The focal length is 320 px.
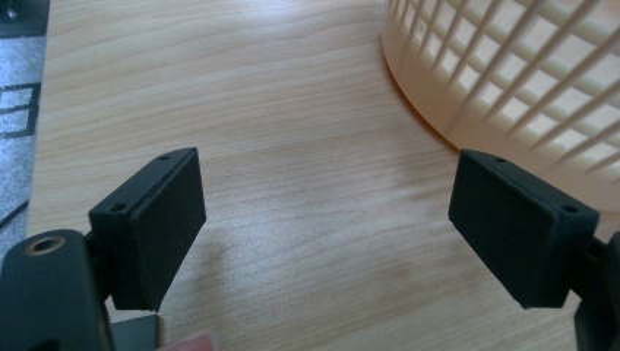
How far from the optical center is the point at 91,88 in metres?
0.147

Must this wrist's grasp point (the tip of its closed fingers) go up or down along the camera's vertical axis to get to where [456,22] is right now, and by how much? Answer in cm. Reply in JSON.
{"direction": "up", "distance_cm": 5.3}

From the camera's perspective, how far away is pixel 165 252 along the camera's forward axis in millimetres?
77

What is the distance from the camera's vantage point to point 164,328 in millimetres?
100

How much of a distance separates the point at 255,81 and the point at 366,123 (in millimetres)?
59

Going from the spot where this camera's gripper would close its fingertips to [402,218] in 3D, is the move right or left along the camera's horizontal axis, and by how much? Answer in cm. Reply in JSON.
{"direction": "right", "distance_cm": 3.2}

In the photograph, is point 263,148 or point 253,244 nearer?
point 253,244

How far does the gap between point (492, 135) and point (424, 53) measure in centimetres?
4.5

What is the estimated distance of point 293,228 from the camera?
0.395ft

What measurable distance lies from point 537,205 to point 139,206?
0.088m

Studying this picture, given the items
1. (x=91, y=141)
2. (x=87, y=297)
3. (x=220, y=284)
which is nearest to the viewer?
(x=87, y=297)

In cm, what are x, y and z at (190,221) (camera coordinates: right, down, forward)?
(-3.4, 1.3, 9.1)

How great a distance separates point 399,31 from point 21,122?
980 millimetres

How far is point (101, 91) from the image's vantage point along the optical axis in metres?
0.147

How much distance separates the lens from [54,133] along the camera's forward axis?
0.436 feet

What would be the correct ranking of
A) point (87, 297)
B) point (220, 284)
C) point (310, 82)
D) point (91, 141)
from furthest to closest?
point (310, 82) > point (91, 141) > point (220, 284) > point (87, 297)

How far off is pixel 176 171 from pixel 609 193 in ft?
0.529

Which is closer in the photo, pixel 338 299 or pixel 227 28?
pixel 338 299

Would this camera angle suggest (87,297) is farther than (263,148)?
No

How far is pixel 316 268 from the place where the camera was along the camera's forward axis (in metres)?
0.114

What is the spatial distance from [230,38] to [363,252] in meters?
0.132

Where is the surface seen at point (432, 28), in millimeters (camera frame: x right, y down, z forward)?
(50, -60, 130)

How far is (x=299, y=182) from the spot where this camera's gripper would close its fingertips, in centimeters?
2.6

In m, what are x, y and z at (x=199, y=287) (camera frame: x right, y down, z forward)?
(-0.037, 0.038, 0.107)

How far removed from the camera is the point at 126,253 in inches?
2.63

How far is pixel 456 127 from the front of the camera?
14.1cm

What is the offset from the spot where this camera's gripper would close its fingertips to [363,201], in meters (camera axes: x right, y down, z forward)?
(0.017, 0.015, 0.021)
